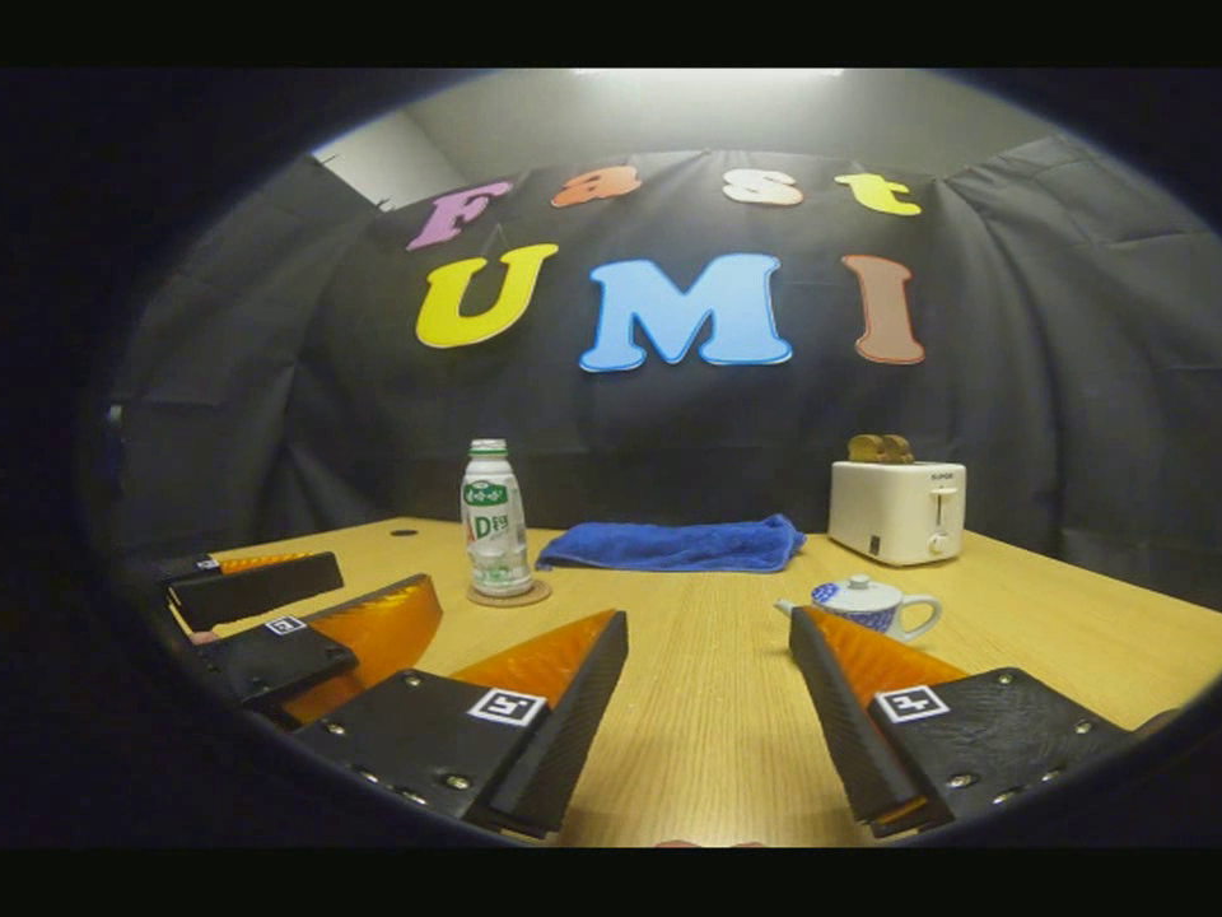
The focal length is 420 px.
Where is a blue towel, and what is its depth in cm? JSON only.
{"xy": [672, 545], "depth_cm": 54.3}
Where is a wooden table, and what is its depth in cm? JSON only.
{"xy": [705, 688], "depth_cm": 23.8}
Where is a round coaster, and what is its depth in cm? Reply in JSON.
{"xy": [508, 595], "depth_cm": 39.2}
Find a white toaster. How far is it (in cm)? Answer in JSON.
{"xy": [895, 510], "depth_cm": 45.8}
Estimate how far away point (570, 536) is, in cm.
56.2
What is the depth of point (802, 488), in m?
0.690
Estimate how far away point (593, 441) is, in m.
0.697
